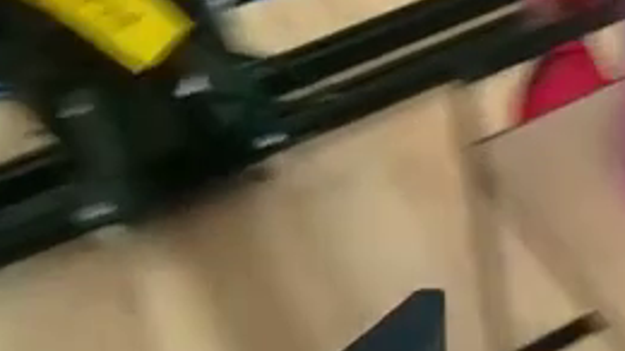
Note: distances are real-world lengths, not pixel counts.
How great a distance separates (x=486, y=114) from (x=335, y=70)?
11.7 centimetres

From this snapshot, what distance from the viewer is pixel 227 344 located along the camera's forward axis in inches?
16.41

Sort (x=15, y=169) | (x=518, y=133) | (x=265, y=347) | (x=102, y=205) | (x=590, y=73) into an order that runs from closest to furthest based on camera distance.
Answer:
(x=518, y=133) < (x=590, y=73) < (x=265, y=347) < (x=102, y=205) < (x=15, y=169)

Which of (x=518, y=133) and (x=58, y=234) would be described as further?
(x=58, y=234)

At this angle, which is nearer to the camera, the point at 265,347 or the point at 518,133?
the point at 518,133

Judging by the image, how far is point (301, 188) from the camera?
48.6 centimetres

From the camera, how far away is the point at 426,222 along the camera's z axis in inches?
17.30

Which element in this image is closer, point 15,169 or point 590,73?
point 590,73

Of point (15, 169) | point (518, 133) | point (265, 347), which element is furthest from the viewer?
point (15, 169)

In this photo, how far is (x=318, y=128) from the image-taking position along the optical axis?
51.8 cm

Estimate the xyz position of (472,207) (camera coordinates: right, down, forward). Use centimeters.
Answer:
(9.2, 1.8, 43.7)

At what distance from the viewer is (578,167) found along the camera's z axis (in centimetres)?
24.2

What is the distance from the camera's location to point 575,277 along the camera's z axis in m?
0.214

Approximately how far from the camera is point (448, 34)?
1.804ft

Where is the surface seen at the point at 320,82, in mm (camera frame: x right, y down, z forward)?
(8, -63, 543)

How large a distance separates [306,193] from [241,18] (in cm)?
21.0

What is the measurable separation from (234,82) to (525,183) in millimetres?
297

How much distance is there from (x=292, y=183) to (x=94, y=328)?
135mm

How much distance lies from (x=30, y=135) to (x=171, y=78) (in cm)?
15.9

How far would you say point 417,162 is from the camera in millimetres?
477

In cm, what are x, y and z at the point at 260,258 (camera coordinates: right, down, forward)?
(-2.7, 4.7, 45.4)

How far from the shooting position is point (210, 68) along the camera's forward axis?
504mm
